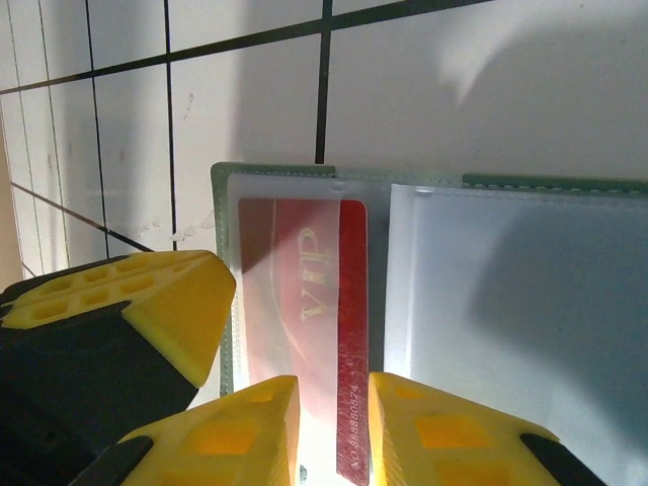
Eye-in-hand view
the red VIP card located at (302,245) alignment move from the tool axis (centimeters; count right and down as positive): (-1, -2)
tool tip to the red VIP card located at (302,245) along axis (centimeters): 4
